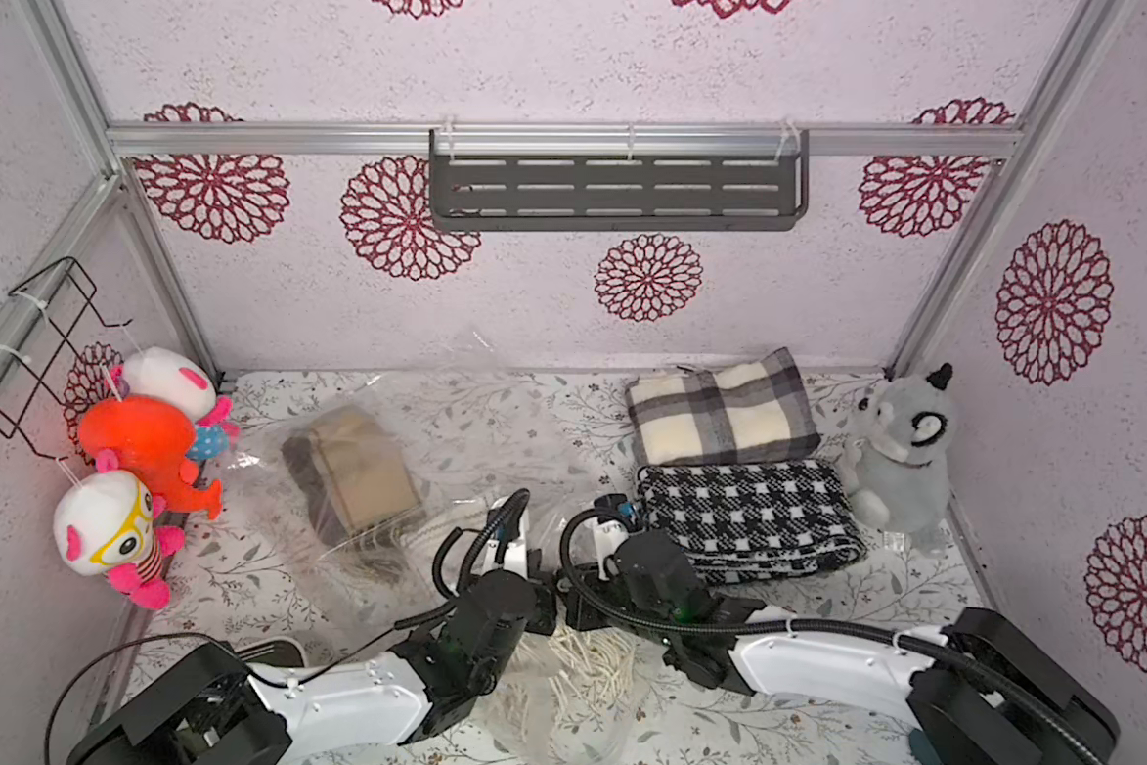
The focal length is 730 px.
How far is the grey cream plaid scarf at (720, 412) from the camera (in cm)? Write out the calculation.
Actual span ≈ 27.2 cm
Edges: (631, 426), (809, 397)
Span in the image = √((809 − 631)² + (426 − 397)²) = 180 px
Distance from the camera = focal length × actual span / span in the image = 730 × 27.2 / 180 = 110.3 cm
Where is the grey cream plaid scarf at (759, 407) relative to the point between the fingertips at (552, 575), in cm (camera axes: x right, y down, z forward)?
31.8, -21.4, 21.2
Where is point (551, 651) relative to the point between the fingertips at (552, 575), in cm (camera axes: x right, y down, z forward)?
-0.4, 7.7, -5.0
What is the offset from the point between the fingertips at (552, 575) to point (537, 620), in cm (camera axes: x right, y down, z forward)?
-2.1, 3.0, -9.9
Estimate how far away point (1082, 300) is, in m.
0.885
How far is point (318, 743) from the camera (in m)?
0.534
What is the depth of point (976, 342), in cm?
109.0
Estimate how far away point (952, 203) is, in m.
1.044
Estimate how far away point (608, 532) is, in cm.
80.6
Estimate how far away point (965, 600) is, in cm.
97.3
